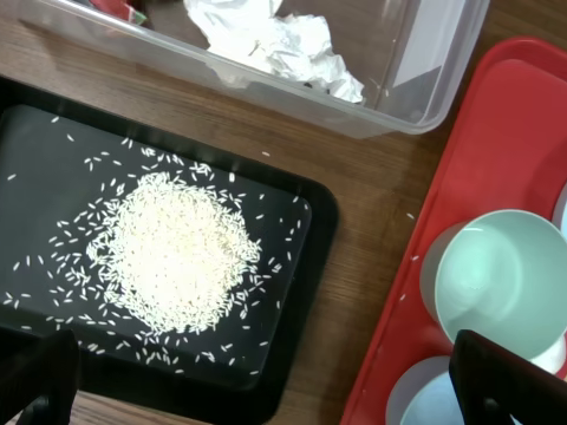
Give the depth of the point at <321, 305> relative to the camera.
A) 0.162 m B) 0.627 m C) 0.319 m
C) 0.319 m

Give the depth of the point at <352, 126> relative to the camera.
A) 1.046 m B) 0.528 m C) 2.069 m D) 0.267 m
D) 0.267 m

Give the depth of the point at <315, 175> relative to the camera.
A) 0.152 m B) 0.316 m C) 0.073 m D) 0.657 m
B) 0.316 m

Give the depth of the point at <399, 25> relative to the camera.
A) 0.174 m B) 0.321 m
B) 0.321 m

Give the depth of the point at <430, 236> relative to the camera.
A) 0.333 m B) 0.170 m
A) 0.333 m

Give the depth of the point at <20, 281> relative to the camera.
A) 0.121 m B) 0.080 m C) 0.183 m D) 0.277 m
D) 0.277 m

